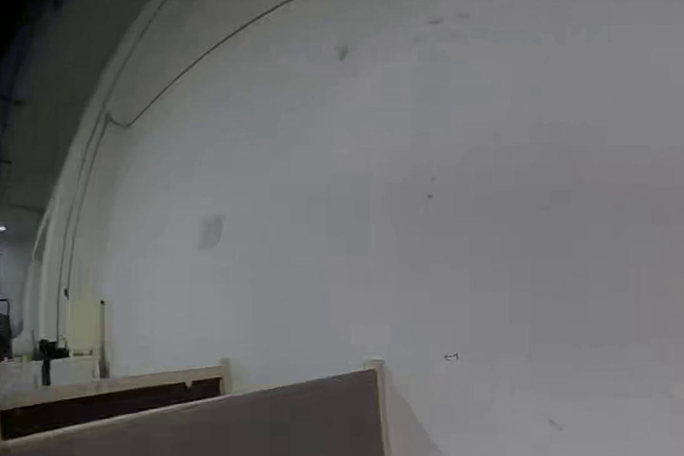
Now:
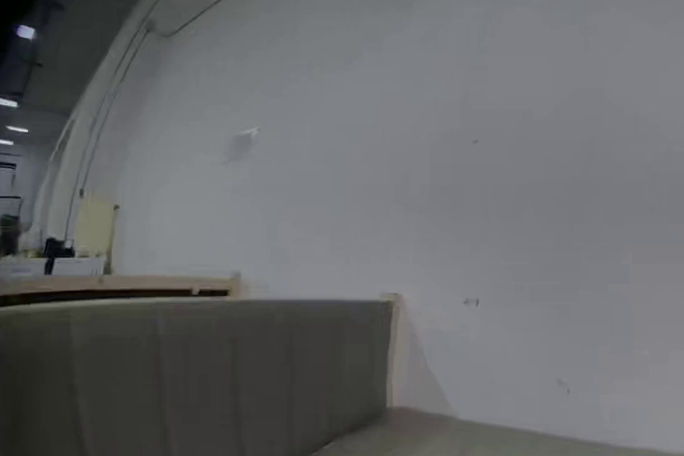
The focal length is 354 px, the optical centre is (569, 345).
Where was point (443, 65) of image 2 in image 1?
[384, 126]
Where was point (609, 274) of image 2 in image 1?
[579, 307]
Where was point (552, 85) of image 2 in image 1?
[492, 127]
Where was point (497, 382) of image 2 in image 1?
[489, 431]
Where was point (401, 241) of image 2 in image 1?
[373, 307]
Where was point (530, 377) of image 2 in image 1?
[519, 421]
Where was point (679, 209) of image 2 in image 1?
[638, 229]
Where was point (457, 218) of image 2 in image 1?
[423, 277]
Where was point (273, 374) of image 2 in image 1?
out of view
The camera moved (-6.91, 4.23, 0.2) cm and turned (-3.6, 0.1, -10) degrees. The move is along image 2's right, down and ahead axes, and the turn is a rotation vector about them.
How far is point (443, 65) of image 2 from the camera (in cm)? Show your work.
Match in image 1: (384, 126)
Lens distortion: too large to triangulate
Depth ~ 101.9 cm
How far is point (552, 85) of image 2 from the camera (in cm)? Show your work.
Match in image 1: (492, 127)
Lens distortion: too large to triangulate
Depth ~ 102.4 cm
